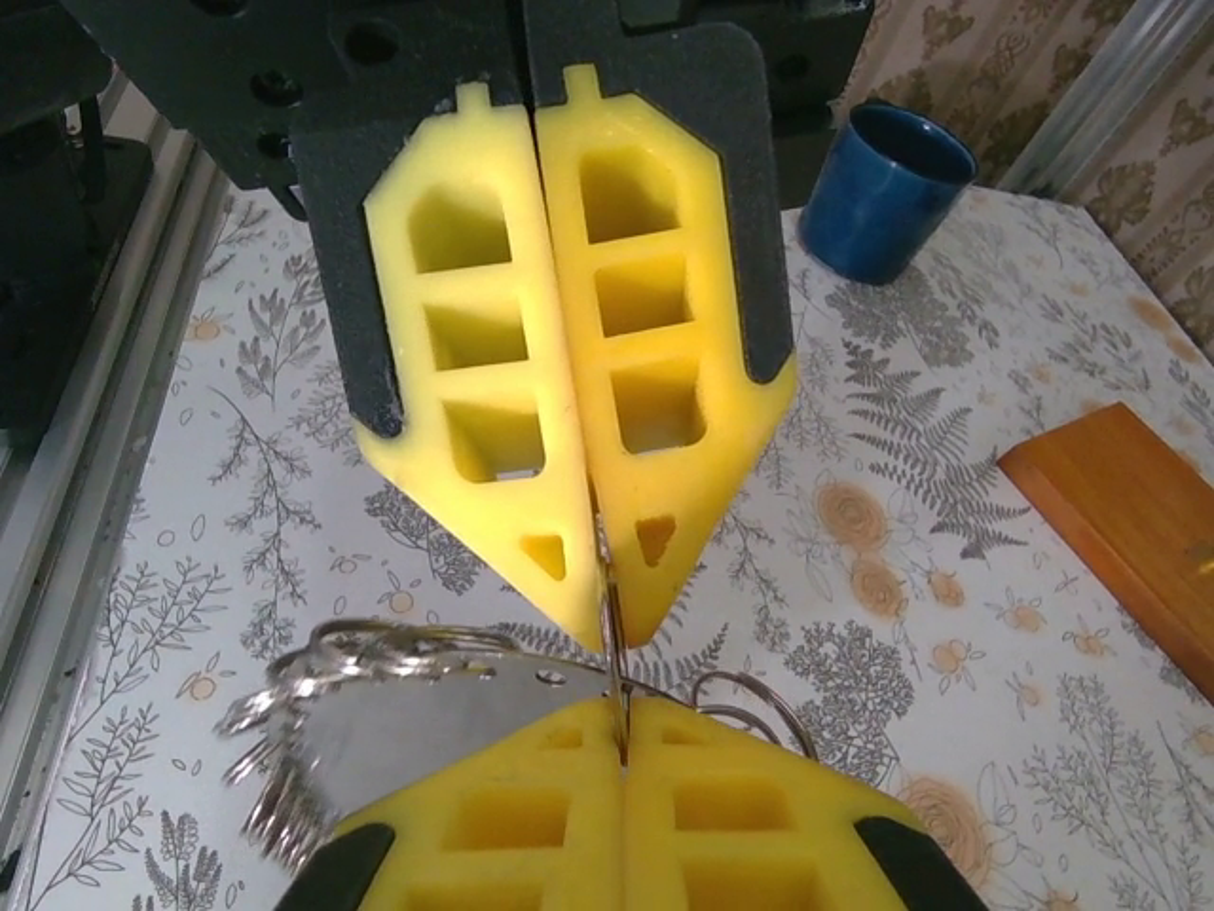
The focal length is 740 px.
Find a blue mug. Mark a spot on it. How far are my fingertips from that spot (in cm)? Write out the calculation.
Where the fingertips would meet: pixel (622, 737), depth ~ 9.3 cm
Blue mug: pixel (896, 171), depth ~ 43.8 cm
Forward = object depth - fingertip depth = 43.8 - 9.3 = 34.5 cm
Right of the fingertips ~ 16.8 cm
Down from the fingertips ~ -20.4 cm
Distance = sqrt(forward**2 + right**2 + down**2) = sqrt(34.5**2 + 16.8**2 + (-20.4)**2) = 43.5 cm
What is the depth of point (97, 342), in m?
0.324
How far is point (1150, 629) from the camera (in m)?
0.377
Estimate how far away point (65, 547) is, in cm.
26.9
